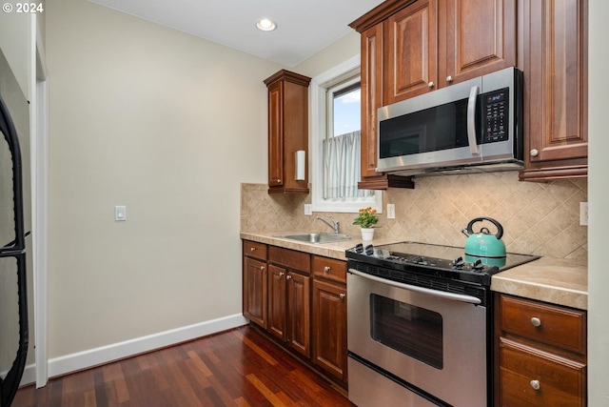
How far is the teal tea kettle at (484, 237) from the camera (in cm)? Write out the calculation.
Endpoints: (461, 231), (503, 231)
Physical size ~ 22.2 cm
Size in pixels = 503 - 461 = 42 px
Focal length ~ 320 px
Depth = focal length * physical size / size in pixels = 320 * 22.2 / 42 = 169.1 cm
